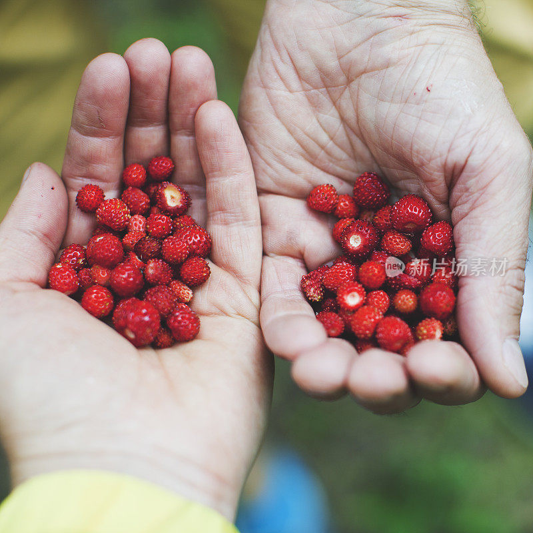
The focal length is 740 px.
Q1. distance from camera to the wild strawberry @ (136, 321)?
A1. about 27.8 cm

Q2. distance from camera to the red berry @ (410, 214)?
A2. about 29.6 cm

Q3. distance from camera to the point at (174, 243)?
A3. about 31.1 cm

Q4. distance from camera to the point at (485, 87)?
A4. about 29.0 cm

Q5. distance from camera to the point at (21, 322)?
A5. about 26.1 cm

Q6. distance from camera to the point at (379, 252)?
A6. about 30.6 cm

